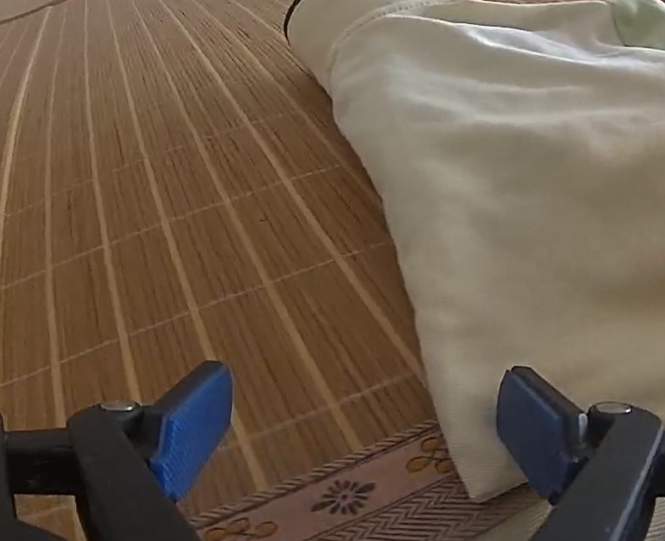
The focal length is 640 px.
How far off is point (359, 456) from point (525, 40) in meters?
0.19

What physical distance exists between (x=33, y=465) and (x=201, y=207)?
0.20 m

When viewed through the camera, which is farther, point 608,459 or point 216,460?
point 216,460

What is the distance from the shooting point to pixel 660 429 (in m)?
0.09

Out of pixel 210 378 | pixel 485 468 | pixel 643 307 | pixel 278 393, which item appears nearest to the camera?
pixel 210 378

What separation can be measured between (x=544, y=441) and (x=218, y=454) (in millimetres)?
102

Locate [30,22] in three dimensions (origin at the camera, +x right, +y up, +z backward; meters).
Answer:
(-0.397, 0.313, -0.724)

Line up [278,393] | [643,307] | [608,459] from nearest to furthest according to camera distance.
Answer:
[608,459]
[643,307]
[278,393]

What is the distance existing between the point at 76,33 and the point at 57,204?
1.234ft

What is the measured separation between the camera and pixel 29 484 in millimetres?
90

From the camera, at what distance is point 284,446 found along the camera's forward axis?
0.18 metres

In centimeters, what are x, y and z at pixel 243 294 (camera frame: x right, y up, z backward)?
(-3.2, -0.9, -23.0)

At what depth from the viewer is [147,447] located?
0.337ft

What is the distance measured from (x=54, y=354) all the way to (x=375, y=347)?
117 mm

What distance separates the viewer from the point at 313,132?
314 millimetres

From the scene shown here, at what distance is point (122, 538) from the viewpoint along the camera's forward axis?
6.7 cm

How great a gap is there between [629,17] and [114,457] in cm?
29.6

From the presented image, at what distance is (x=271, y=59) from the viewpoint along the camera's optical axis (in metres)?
0.40

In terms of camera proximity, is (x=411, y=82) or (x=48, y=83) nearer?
(x=411, y=82)

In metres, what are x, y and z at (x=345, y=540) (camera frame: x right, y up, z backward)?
(0.003, -0.067, -0.151)

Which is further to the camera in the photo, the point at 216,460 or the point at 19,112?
the point at 19,112

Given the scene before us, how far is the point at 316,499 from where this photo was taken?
162mm

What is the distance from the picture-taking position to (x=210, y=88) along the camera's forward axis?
0.38m
